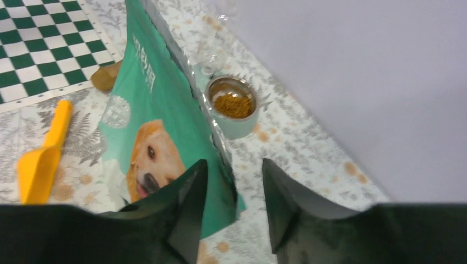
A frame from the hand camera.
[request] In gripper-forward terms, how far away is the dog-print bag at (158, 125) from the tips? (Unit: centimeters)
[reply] Approx. 6.2 centimeters
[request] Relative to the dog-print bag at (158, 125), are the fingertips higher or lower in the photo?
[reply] Lower
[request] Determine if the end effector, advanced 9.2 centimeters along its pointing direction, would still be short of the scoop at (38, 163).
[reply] Yes
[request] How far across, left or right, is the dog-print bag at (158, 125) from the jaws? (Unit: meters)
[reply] Left by 0.069 meters
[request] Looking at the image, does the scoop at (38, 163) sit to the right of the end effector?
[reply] No
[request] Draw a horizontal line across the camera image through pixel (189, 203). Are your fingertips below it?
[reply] No
